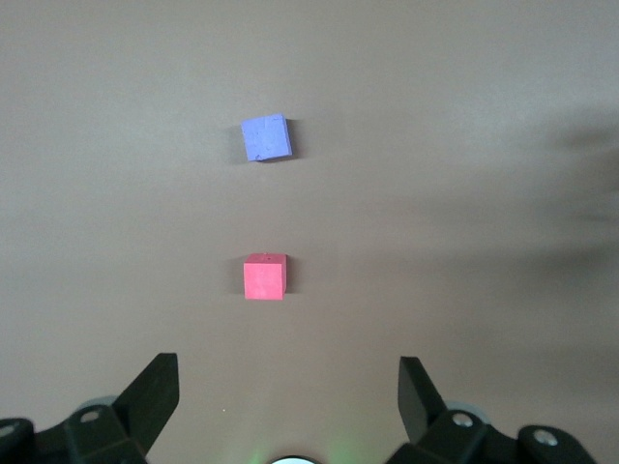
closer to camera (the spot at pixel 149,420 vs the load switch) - Not visible.
the pinkish-red cube distance to camera - 58.3 cm.
